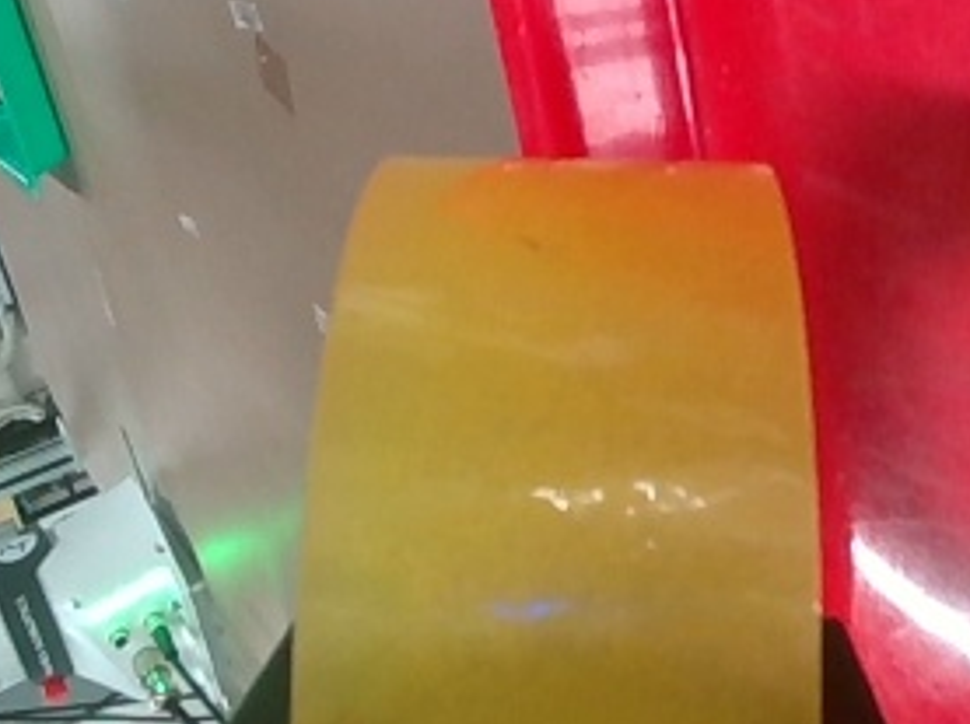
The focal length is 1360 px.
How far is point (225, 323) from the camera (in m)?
0.718
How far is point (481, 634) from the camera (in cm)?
11.8
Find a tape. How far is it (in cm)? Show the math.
Position in the image: (558, 470)
Opposite edges: (299, 594), (817, 594)
Size in pixels = 817 − 299 = 518 px
Real size ≈ 4.7 cm
Depth = focal length × real size ÷ size in pixels = 1360 × 4.7 ÷ 518 = 12.3 cm
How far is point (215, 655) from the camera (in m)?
1.161
